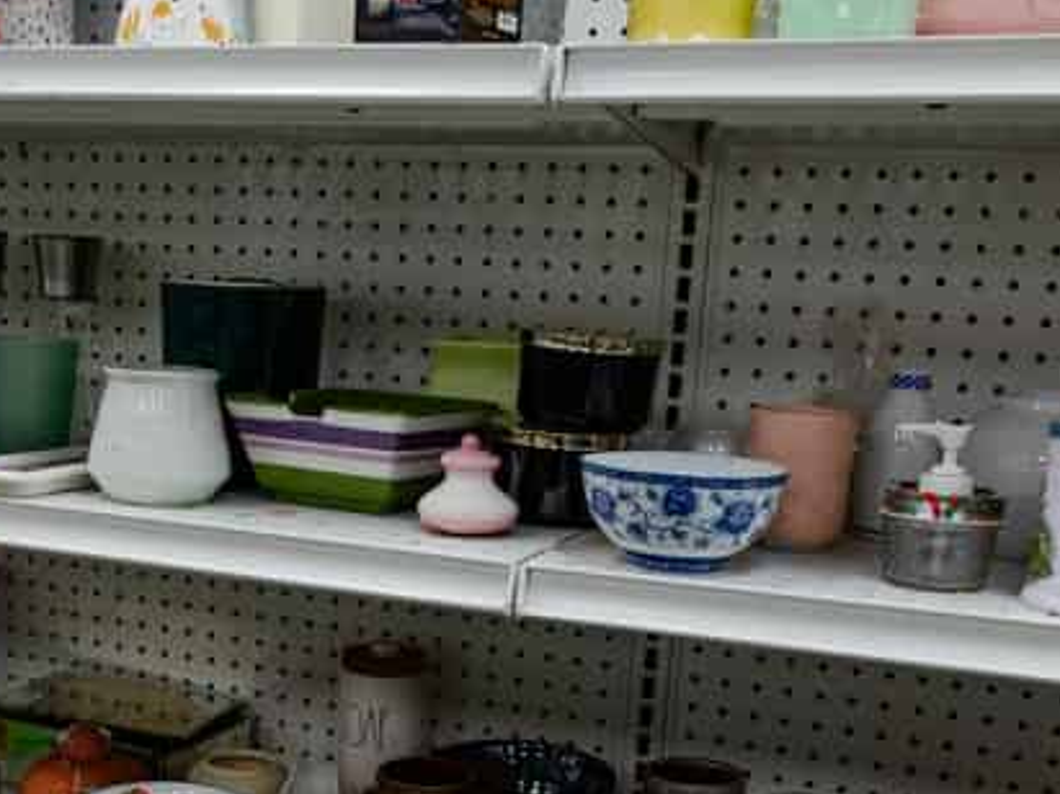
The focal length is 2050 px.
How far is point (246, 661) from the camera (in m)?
1.80
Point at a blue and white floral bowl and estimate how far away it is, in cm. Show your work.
Position in the image: (682, 506)
Endpoints: (586, 503), (780, 506)
Size in pixels = sqrt((780 - 586)^2 + (506 - 503)^2) = 194 px
Physical size: about 12.2 cm
Distance from the camera = focal length * physical size / size in pixels = 2050 * 12.2 / 194 = 128.9 cm
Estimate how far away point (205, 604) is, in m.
1.81
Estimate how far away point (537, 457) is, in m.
1.46
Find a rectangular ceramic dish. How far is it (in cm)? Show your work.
Position in the image: (352, 444)
Endpoints: (246, 447), (486, 421)
Size in pixels = sqrt((486 - 246)^2 + (447 - 421)^2) = 241 px
Physical size: about 17.5 cm
Distance from the camera = focal length * physical size / size in pixels = 2050 * 17.5 / 241 = 148.9 cm
